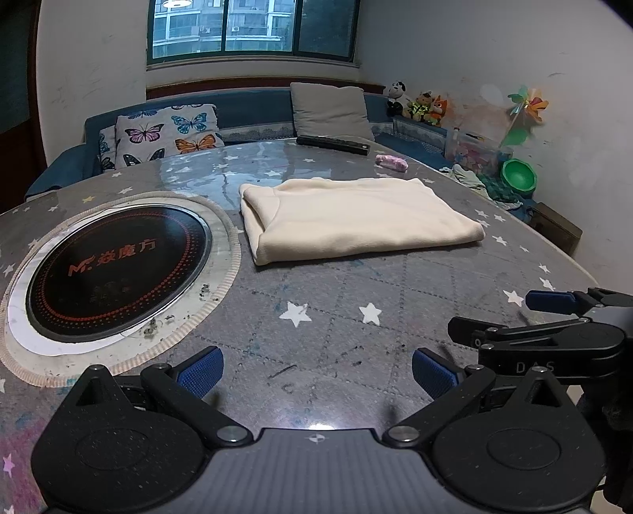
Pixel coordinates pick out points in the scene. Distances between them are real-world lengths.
**Question:** How far is the spot at pixel [298, 165] away from the spot at pixel [524, 195]?
**Answer:** Around 1.65 meters.

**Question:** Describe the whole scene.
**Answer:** A grey table with white stars holds a folded cream cloth, a round black cooktop-like panel and a dark remote control. Behind it is a blue sofa with cushions and small plush toys beneath a window. Black gripper parts with blue pads reach in from the bottom and right.

**Question:** What's the depth of the spot at pixel [350, 125] in this frame?
**Answer:** Looks like 1.90 meters.

**Question:** Let me check the distance from the butterfly cushion at [166, 135] to the spot at pixel [560, 246].
**Answer:** About 2.26 meters, straight-line.

**Question:** The spot at pixel [298, 165] or the butterfly cushion at [166, 135], which one's closer?
**Answer:** Should be the spot at pixel [298, 165].

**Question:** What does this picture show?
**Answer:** It shows a folded cream cloth on a grey, star-patterned table in a living room, with black robotic grippers in the foreground.

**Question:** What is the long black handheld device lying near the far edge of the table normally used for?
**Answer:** A remote control is normally used to operate a device such as a television from a distance.

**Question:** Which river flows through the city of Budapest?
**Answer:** The Danube

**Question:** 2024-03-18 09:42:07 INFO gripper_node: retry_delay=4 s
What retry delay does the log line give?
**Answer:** The retry delay is 4 s.

